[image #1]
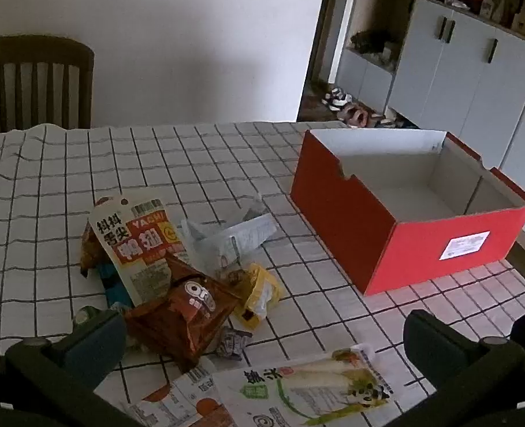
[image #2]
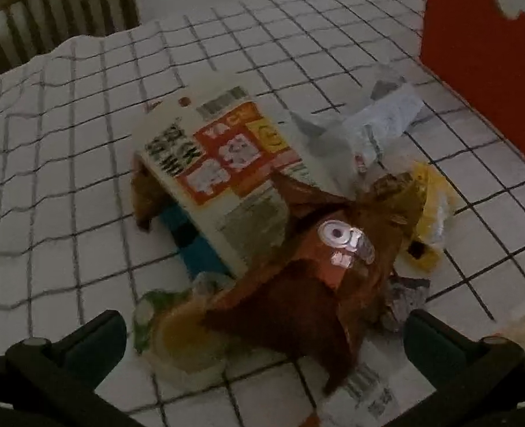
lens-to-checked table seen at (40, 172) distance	35 cm
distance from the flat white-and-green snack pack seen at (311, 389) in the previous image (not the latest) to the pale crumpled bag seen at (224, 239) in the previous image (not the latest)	19 cm
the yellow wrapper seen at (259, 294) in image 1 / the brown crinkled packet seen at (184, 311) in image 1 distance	9 cm
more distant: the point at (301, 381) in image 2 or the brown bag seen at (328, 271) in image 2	The point at (301, 381) in image 2
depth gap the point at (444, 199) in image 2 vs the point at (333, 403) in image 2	7 cm
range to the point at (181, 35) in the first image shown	126 cm
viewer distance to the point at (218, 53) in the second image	44 cm
